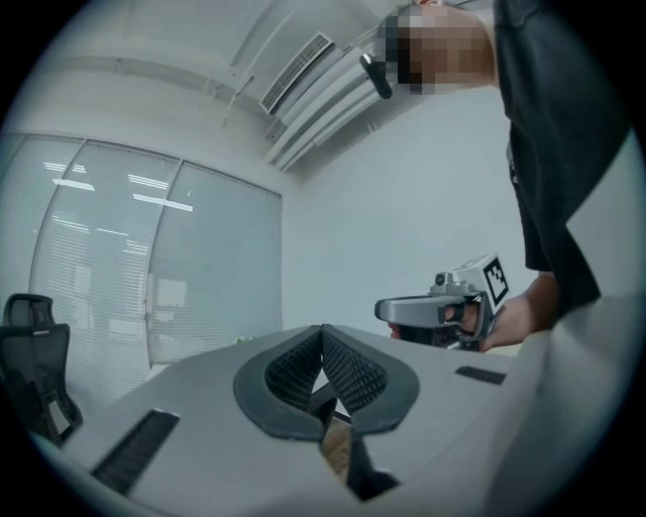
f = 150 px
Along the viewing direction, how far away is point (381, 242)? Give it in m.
1.012
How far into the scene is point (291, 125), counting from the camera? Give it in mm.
1158
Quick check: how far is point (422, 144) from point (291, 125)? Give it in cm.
115.1
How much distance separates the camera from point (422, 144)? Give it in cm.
84.2
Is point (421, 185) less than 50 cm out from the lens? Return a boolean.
False
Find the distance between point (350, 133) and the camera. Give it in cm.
136.0
